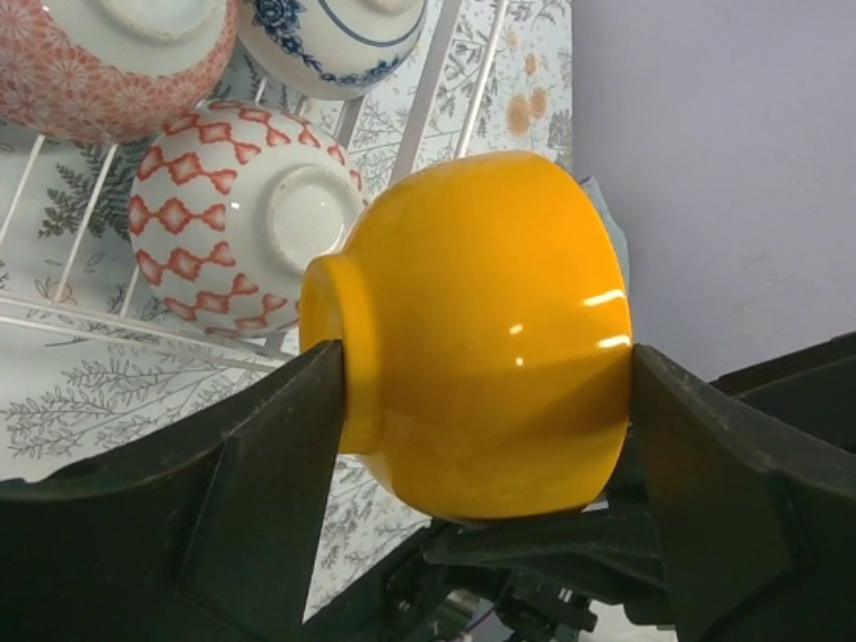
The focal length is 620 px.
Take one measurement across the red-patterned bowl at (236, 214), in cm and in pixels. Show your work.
Physical span ≈ 10.5 cm
Opposite edges: (174, 314), (294, 116)
Span in the image = √((294 − 174)² + (314 − 116)²) = 232 px
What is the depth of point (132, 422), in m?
0.320
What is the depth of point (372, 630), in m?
0.498
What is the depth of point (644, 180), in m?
0.688
